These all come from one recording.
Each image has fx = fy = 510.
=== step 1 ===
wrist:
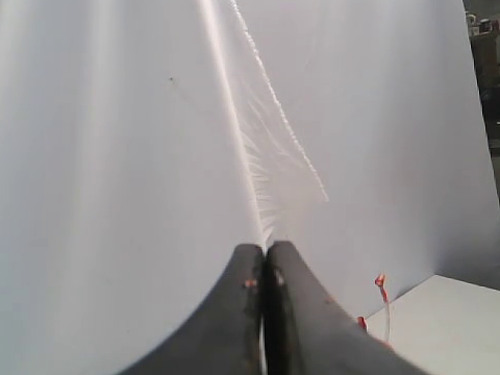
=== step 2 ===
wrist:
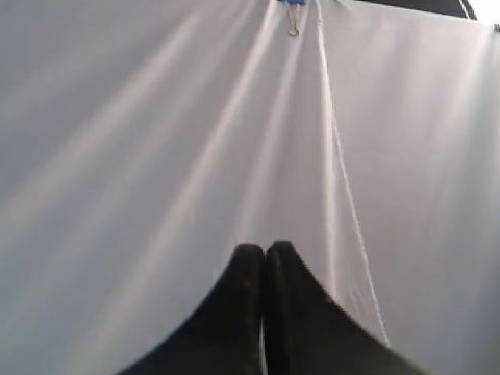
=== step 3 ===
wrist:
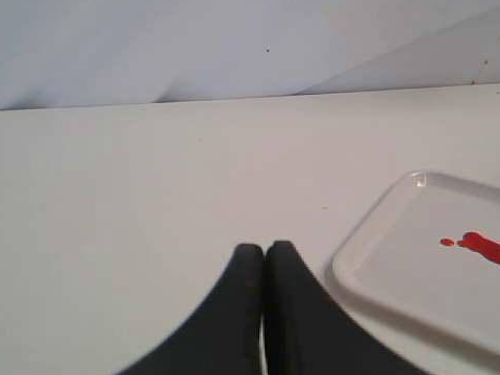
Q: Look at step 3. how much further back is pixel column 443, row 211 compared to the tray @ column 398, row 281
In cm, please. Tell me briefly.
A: Around 6.9cm, I think.
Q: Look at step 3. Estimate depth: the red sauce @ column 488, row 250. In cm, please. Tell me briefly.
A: 41.5cm.
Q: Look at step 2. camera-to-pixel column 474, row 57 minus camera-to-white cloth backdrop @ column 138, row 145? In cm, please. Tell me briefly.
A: That's about 27.5cm.
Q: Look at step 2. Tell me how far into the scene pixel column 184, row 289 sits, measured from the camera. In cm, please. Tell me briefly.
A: About 73.5cm.
